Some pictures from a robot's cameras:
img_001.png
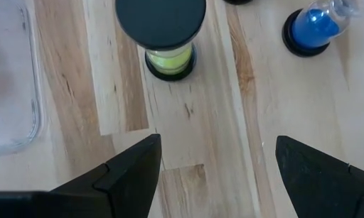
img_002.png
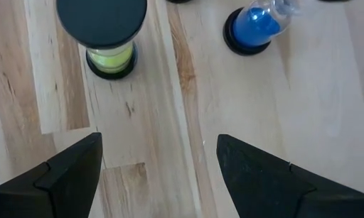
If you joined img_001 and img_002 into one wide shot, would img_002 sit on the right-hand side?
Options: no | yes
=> yes
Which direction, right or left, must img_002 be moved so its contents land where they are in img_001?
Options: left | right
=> right
